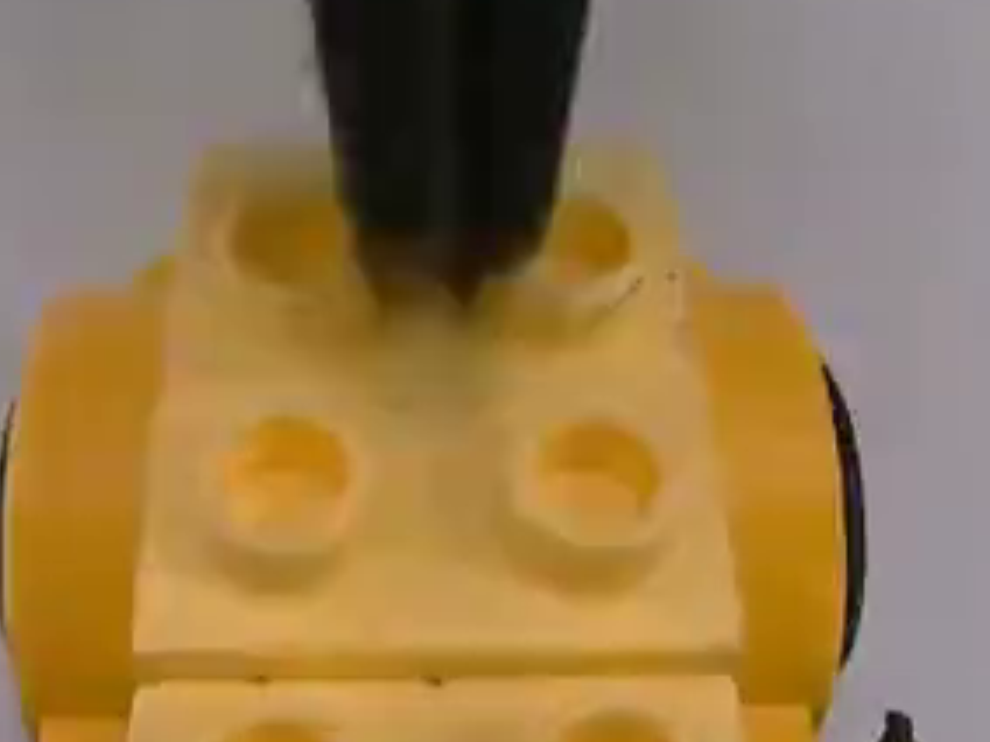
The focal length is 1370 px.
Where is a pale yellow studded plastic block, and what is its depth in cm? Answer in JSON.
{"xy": [407, 495], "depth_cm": 7.1}
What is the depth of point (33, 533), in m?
0.080
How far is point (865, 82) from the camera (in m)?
0.162
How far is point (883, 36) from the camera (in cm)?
16.7
